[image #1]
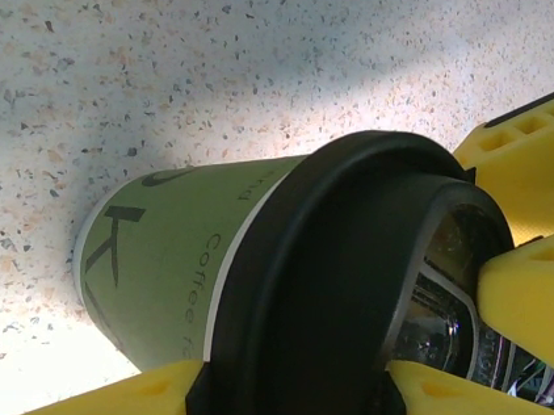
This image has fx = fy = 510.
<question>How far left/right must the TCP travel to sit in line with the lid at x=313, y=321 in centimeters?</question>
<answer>0.3 to the right</answer>
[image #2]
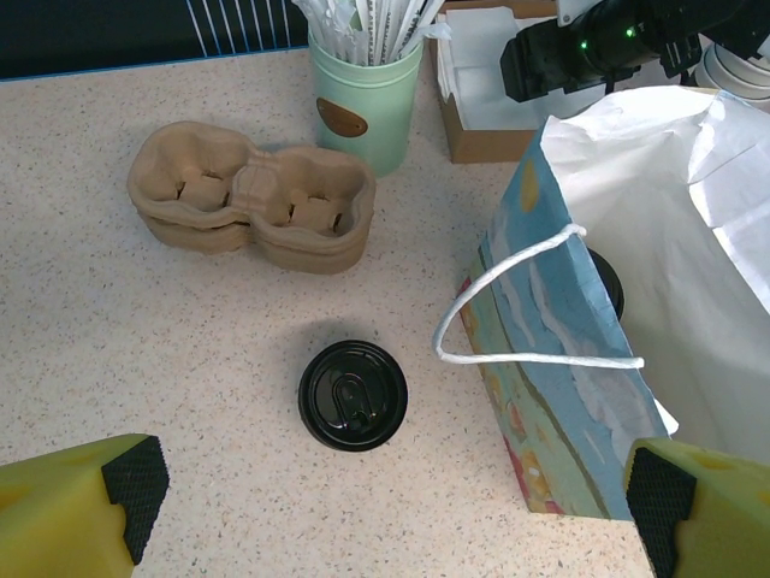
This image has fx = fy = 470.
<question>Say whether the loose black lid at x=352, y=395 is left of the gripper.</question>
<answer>yes</answer>
